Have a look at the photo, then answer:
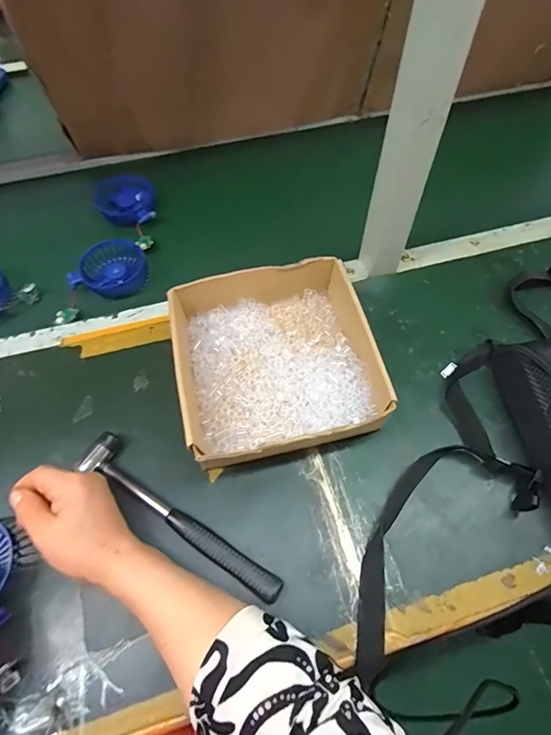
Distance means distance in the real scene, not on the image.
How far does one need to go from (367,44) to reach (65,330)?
1.994ft

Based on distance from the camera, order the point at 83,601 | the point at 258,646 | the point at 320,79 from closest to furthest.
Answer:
the point at 258,646 → the point at 83,601 → the point at 320,79

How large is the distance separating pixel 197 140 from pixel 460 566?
70.0cm

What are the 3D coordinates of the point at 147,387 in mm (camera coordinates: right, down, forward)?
(-150, 24, 506)

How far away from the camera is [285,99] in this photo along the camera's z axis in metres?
0.680

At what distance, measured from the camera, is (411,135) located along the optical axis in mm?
426

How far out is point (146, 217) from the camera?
644 mm

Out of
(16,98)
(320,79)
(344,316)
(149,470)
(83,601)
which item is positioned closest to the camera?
(83,601)

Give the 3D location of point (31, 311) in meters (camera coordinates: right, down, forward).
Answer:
(-0.333, -0.077, 0.590)

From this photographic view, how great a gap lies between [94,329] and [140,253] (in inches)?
5.09

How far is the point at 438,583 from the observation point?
1.314ft

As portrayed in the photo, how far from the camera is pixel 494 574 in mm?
404

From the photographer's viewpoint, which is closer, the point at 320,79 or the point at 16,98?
the point at 320,79

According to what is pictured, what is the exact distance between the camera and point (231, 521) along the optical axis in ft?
1.430

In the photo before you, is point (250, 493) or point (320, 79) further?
point (320, 79)

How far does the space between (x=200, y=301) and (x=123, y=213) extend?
23.7 centimetres

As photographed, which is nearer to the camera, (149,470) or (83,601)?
(83,601)

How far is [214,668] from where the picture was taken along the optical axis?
12.50 inches

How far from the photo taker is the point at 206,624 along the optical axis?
0.369 meters

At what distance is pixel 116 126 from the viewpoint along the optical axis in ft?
2.305

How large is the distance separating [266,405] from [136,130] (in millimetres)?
532

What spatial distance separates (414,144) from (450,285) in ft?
0.687

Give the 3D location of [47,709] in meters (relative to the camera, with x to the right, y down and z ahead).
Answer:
(-0.186, 0.279, 0.353)
